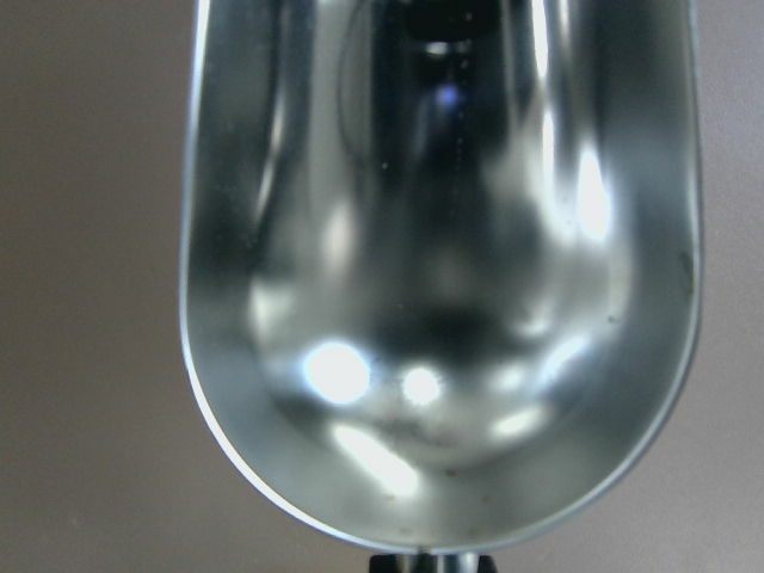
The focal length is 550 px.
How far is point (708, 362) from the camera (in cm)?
22.5
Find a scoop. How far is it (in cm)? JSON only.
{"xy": [442, 263], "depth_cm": 10.7}
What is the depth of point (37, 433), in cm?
21.3
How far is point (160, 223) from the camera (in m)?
0.193
